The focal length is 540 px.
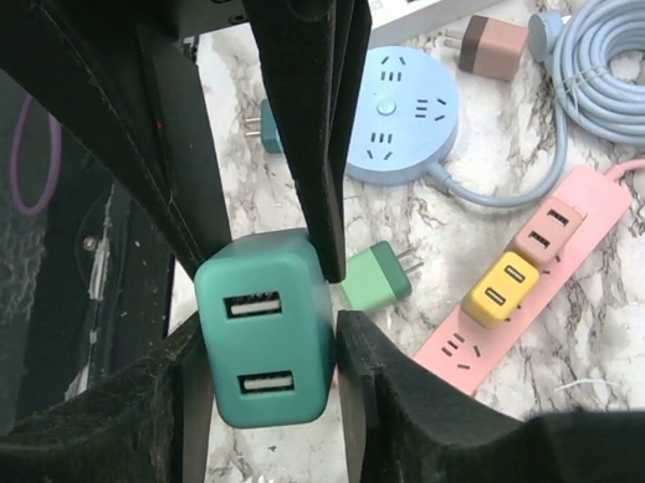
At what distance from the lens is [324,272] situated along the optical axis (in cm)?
14.2

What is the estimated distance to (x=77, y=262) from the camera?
1.498 feet

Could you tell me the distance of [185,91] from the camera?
0.480 feet

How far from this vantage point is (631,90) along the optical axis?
1.243 ft

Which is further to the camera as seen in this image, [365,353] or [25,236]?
[25,236]

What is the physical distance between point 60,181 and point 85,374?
7.02 inches

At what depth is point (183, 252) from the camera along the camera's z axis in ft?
0.444

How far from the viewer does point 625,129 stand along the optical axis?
38.3 cm

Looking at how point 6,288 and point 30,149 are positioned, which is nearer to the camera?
point 6,288

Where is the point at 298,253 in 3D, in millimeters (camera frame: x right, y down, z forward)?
(-5, 3, 117)

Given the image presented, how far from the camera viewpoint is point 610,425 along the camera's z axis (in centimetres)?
3.4

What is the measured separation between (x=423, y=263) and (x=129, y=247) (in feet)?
0.806

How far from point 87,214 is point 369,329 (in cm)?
41.0

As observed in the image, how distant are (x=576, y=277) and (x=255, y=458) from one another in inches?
10.45

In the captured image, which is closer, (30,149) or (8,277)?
(8,277)

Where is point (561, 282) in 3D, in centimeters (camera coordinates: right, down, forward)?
(15.8, 2.7, 36.1)

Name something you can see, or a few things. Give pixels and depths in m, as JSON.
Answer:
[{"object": "yellow adapter", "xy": [502, 287], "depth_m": 0.322}]

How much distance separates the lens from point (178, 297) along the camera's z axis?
1.429ft
